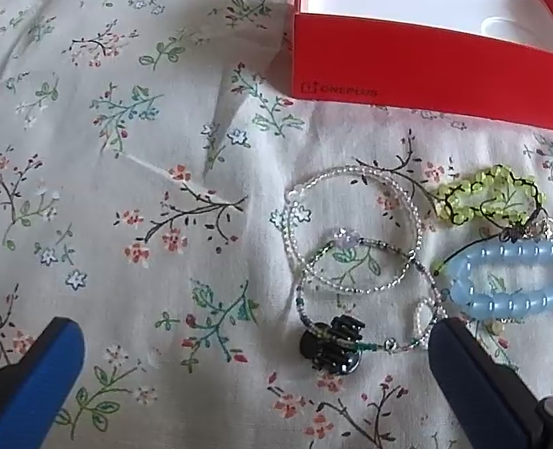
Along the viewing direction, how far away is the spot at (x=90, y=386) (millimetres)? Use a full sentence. The z-distance from the camera to the spot at (x=90, y=386) is 148 mm.
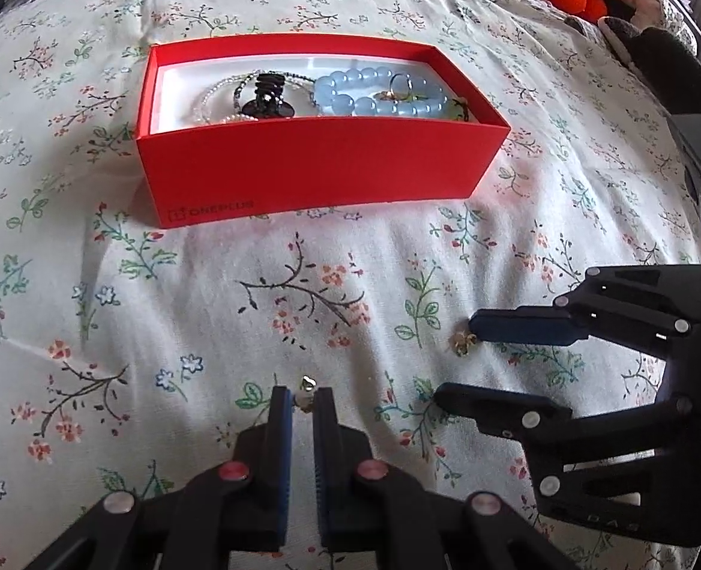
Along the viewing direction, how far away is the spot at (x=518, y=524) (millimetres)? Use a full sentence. The z-distance from the camera to the spot at (x=518, y=524) is 59 mm.
